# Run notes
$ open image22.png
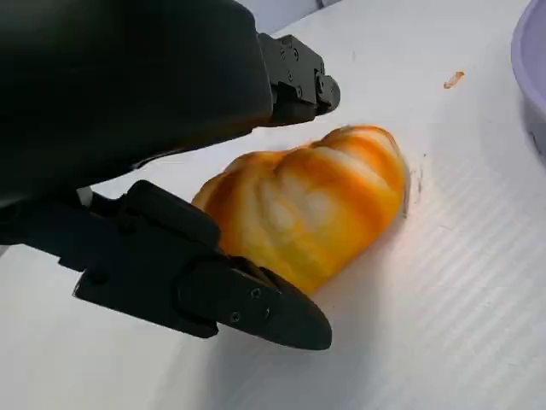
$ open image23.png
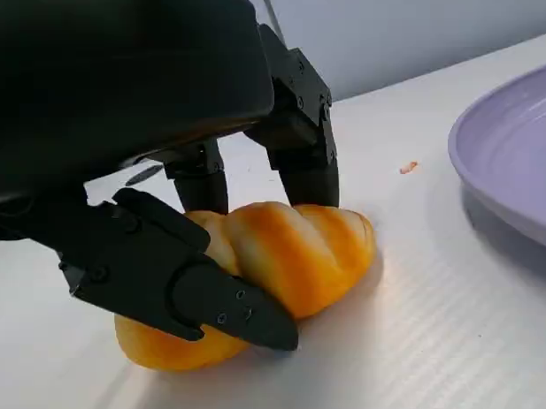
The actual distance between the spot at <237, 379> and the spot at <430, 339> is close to 7 centimetres.
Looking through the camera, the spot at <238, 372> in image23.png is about 13 centimetres away.
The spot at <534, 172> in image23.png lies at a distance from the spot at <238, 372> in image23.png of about 15 centimetres.
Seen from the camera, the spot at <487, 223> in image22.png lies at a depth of 12 centimetres.
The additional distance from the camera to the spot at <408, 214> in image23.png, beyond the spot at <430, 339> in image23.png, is 6 centimetres.
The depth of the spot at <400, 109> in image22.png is 20 centimetres.
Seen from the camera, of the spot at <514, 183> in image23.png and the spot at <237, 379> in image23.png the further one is the spot at <514, 183> in image23.png.
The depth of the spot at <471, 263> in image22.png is 12 centimetres.
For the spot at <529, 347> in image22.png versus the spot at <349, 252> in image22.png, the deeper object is the spot at <349, 252> in image22.png.
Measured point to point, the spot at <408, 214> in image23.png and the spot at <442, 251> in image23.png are 4 centimetres apart.
